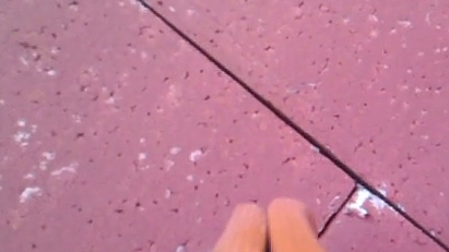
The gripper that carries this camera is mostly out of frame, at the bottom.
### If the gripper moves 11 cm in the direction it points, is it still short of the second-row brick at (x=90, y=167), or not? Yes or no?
No.

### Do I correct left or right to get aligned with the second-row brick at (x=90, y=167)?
Left.

